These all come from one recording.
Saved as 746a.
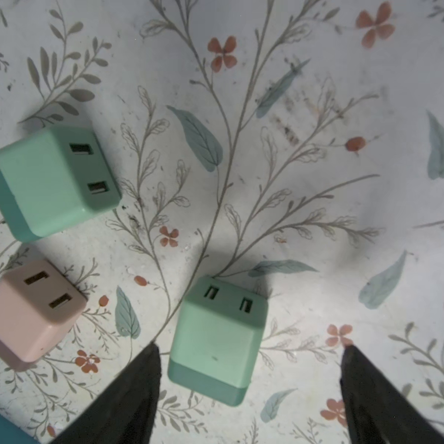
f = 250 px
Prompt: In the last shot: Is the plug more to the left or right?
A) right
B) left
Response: B) left

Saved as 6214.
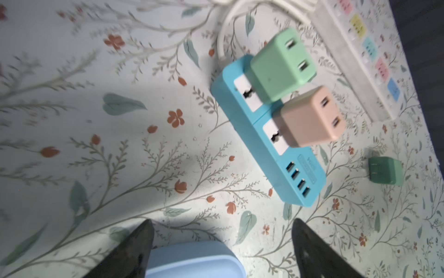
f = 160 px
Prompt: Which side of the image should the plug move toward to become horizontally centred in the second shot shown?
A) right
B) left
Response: B) left

